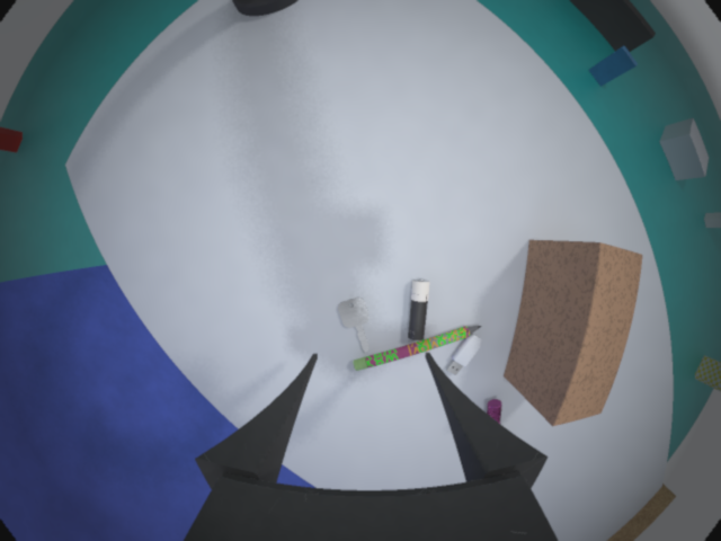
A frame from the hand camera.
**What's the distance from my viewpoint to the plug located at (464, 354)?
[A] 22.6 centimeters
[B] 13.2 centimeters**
[A]

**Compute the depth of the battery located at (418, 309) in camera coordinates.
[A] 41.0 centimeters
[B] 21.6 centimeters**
[B]

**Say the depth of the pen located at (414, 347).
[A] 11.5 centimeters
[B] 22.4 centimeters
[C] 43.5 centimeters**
[B]

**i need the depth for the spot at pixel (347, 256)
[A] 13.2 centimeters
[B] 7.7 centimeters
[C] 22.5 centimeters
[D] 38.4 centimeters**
[C]

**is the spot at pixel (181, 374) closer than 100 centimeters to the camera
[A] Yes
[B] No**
[A]

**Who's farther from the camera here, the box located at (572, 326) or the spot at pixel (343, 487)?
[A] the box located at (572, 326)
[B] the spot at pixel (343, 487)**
[B]

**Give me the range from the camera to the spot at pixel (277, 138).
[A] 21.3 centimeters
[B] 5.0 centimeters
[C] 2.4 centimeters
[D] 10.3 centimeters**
[A]

